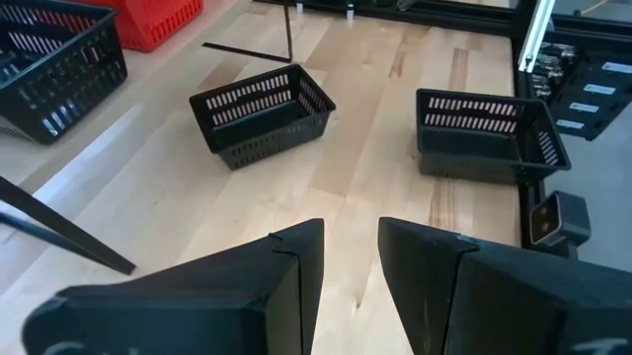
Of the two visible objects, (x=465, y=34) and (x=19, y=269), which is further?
(x=465, y=34)

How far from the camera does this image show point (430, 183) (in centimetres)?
38.4

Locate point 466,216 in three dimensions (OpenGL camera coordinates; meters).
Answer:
(0.166, -0.040, -0.357)

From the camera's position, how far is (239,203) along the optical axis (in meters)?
0.351

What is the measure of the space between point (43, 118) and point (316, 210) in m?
0.241

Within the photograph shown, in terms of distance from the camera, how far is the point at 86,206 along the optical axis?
356 millimetres

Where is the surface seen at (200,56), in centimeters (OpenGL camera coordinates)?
(-20.1, 21.2, -54.2)

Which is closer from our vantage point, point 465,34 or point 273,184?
point 273,184

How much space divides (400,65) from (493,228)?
0.317 m

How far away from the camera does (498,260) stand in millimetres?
53

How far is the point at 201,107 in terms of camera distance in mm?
401

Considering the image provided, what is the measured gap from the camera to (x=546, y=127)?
38.8cm

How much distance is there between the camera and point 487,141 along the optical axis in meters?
0.432

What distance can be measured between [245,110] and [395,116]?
0.695 ft

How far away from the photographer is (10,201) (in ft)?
0.670

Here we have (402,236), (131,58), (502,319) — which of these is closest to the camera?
(502,319)

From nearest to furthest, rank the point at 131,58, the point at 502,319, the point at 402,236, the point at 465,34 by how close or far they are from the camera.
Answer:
1. the point at 502,319
2. the point at 402,236
3. the point at 131,58
4. the point at 465,34

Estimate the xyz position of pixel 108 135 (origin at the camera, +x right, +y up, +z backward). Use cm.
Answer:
(-28.4, 6.1, -42.7)

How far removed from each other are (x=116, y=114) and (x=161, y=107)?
0.213 m

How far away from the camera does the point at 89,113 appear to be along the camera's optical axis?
254 millimetres

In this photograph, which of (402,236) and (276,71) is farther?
(276,71)

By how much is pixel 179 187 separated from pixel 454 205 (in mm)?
317

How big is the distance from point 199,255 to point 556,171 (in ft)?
1.267
